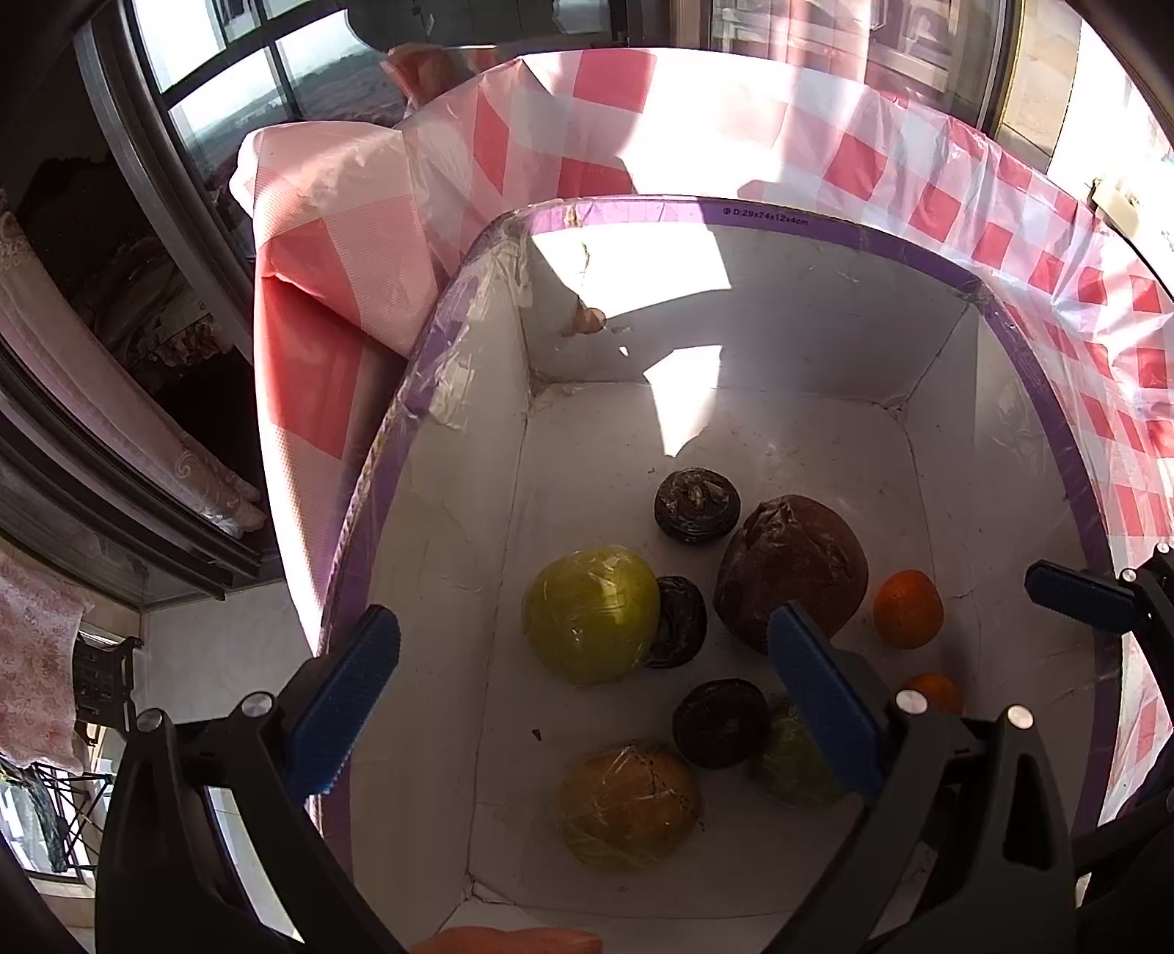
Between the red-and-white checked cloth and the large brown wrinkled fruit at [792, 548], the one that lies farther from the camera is the large brown wrinkled fruit.
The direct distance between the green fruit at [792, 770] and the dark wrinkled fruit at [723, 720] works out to 0.038 metres.
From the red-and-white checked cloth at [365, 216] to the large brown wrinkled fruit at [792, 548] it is 0.184 metres.
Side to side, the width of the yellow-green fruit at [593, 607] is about 0.057 metres.
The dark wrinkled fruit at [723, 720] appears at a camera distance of 0.159 metres.
